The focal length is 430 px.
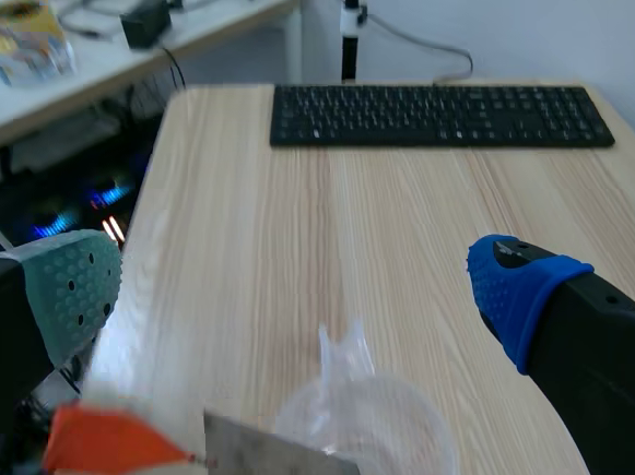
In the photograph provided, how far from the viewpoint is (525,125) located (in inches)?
20.13

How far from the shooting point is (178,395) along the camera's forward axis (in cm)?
31.6

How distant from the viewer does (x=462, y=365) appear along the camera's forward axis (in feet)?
1.069

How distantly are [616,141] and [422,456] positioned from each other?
1.567ft

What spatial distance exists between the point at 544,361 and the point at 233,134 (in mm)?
486

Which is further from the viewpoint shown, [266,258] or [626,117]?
[626,117]

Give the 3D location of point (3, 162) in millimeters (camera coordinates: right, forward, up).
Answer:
(-626, 871, 151)

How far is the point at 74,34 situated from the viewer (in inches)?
27.76

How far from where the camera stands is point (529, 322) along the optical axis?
0.292ft

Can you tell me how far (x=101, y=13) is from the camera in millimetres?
756

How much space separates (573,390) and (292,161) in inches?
17.12

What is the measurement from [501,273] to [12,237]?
884 millimetres

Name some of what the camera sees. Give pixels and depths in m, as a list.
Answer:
- keyboard [437, 115]: 0.523 m

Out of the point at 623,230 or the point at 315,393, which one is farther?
the point at 623,230

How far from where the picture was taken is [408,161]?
488 millimetres

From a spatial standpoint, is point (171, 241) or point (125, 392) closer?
point (125, 392)

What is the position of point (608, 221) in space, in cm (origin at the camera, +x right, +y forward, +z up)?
(29.7, 42.2, 1.7)

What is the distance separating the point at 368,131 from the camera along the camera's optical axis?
1.659 feet
